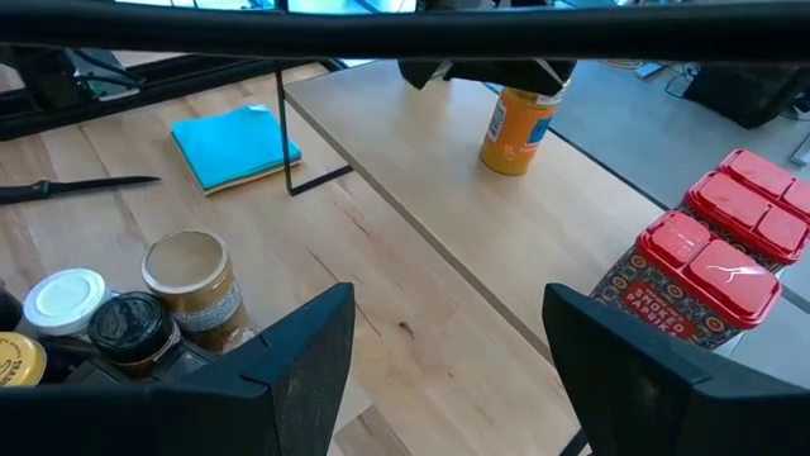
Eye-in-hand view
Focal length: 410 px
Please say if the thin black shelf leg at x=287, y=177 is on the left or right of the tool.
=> Left
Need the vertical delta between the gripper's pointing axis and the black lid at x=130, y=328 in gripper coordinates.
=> 10.0 centimeters down
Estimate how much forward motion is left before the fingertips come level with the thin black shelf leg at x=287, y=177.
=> 39.5 centimeters
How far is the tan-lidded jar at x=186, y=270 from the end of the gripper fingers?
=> 25.8 centimeters
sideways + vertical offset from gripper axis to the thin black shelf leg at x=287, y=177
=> 16.3 centimeters left; 6.1 centimeters down
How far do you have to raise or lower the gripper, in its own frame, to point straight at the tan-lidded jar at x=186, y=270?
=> 7.7 centimeters down
